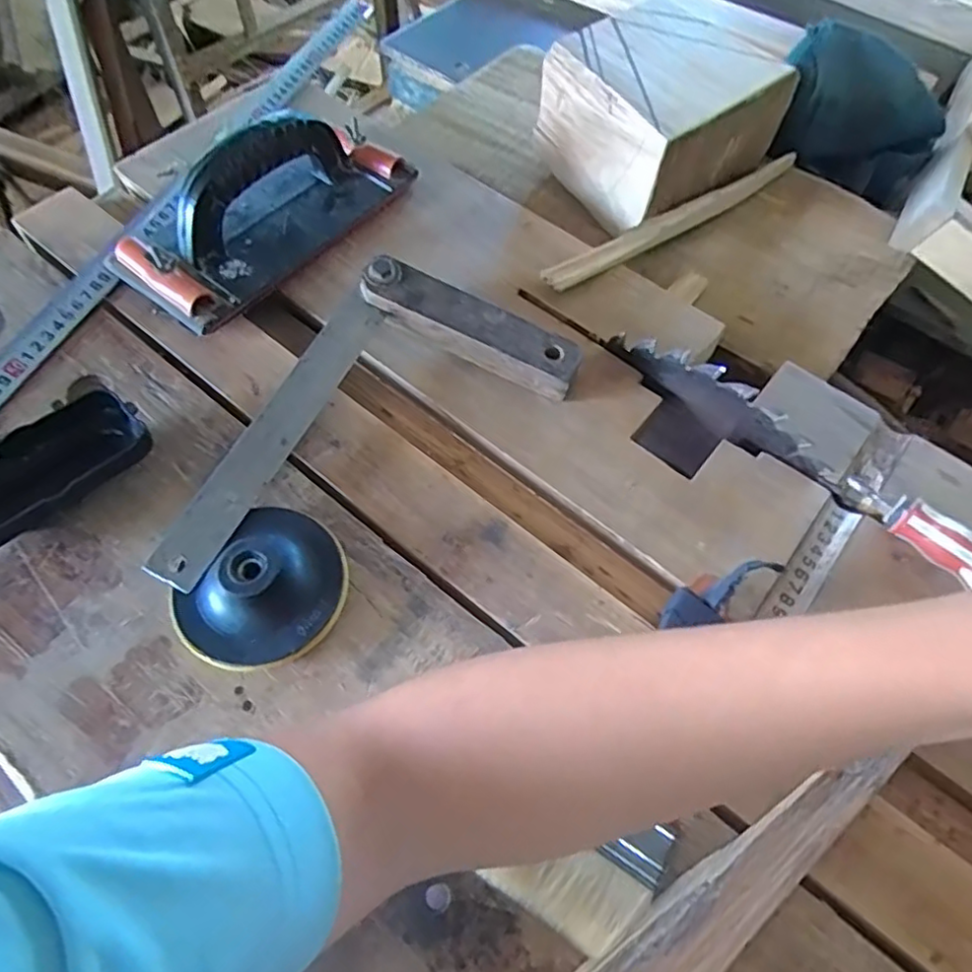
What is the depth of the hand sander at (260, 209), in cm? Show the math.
Edge pixels: (152, 303), (368, 143)
Actual span ≈ 19.0 cm
Span in the image = √((368 - 152)² + (303 - 143)²) = 269 px
Focal length ≈ 640 px
Distance = focal length · actual span / span in the image = 640 · 19.0 / 269 = 45.2 cm
